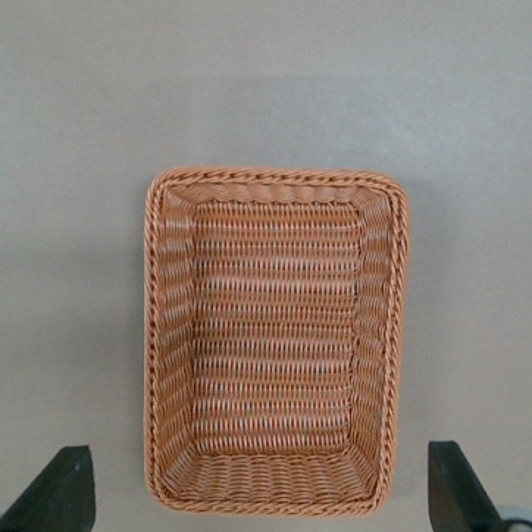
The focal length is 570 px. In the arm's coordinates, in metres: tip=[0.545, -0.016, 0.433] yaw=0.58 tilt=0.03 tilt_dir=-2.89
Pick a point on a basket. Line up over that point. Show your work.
Basket: pixel (277, 266)
Spot straight below the gripper: (294, 260)
Gap right in the picture ≈ -0.019 m
Gap up in the picture ≈ -0.007 m
Picture right, in the arm's axes = (cos(yaw), sin(yaw)) = (cos(0.58), sin(0.58)) = (0.836, 0.548)
Picture up, in the arm's axes = (-sin(yaw), cos(yaw)) = (-0.548, 0.836)
Move = gap right · picture right + gap up · picture up = -0.019 · (0.836, 0.548) + (-0.007) · (-0.548, 0.836) = (-0.012, -0.016) m
New position = tip + move = (0.545, -0.016) + (-0.012, -0.016) = (0.533, -0.032) m
Distance to move = √((-0.012)² + (-0.016)²) = 0.02000 m
Lined up to begin with (within 0.02 m)? 0.02000 ≥ 0.02, so no
